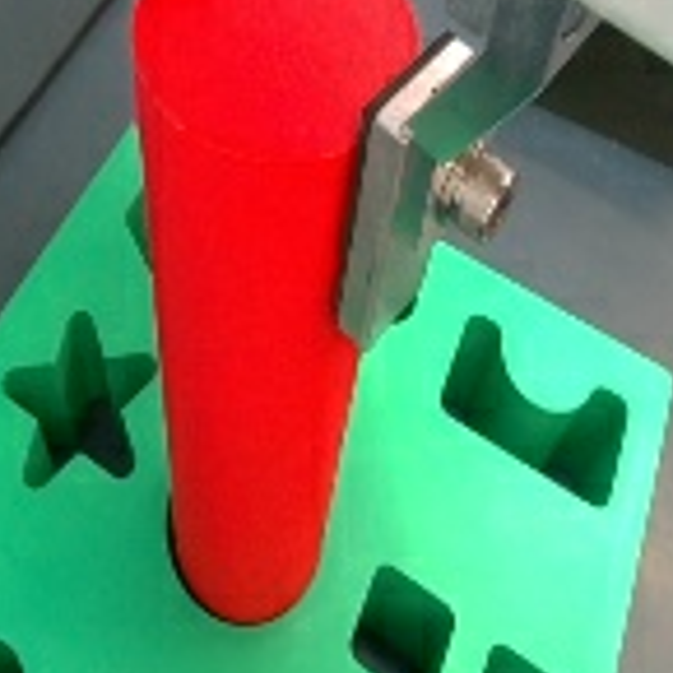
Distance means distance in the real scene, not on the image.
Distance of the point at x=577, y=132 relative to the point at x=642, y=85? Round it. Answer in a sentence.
The Euclidean distance from the point at x=642, y=85 to the point at x=577, y=132 measures 4 cm.
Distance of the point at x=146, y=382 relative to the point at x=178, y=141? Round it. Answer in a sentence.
The Euclidean distance from the point at x=178, y=141 to the point at x=146, y=382 measures 17 cm.
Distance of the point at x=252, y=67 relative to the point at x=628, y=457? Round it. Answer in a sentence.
The Euclidean distance from the point at x=628, y=457 to the point at x=252, y=67 measures 20 cm.
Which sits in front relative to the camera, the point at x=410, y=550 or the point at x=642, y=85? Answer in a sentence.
Out of the point at x=410, y=550 and the point at x=642, y=85, closest to the camera is the point at x=410, y=550.
